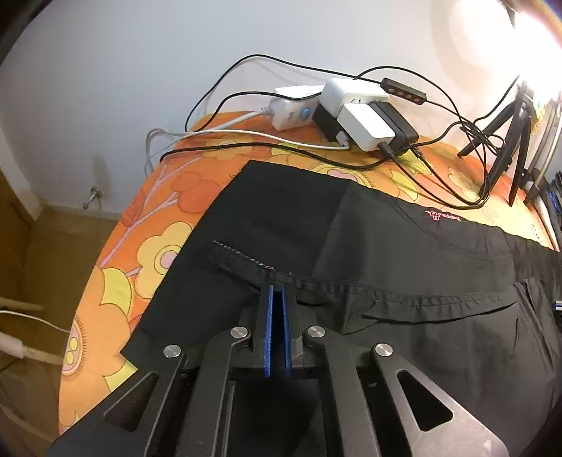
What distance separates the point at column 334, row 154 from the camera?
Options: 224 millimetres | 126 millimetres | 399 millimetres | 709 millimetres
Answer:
224 millimetres
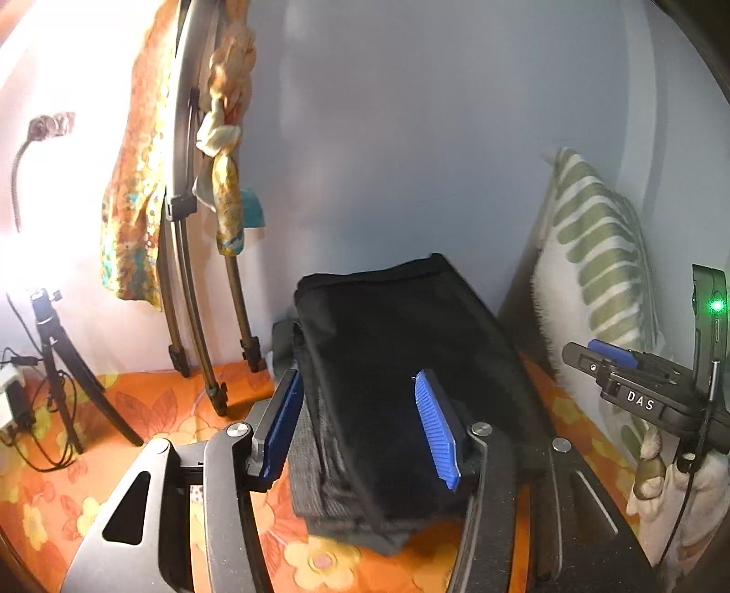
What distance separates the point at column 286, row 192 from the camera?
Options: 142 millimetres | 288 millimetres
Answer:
288 millimetres
